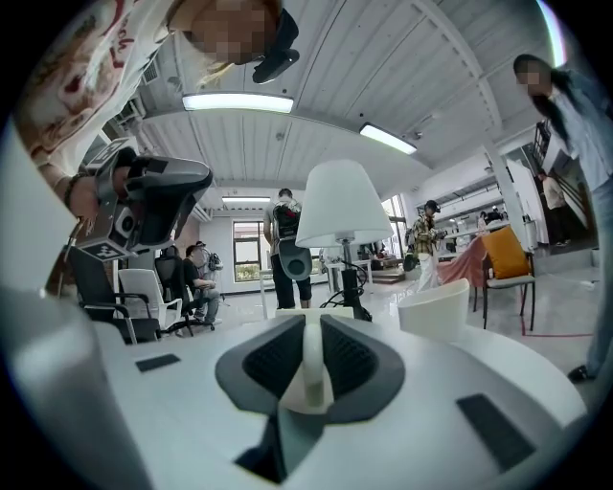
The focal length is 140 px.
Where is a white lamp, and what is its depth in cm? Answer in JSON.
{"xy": [341, 206], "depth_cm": 23.9}
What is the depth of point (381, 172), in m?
3.277
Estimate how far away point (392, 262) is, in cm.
536.5
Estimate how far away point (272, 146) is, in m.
2.289
